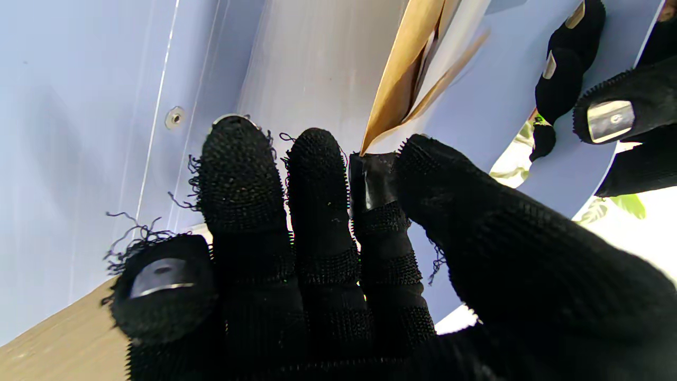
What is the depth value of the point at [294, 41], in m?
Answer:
0.168
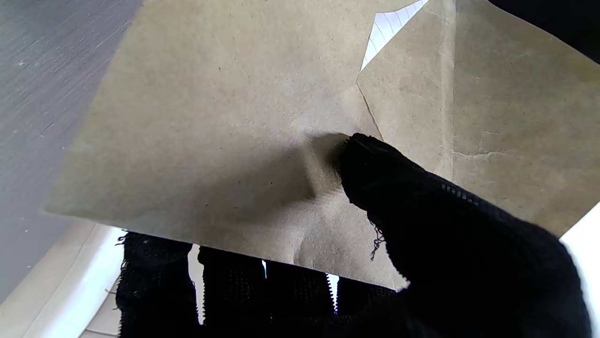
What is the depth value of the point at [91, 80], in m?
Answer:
0.262
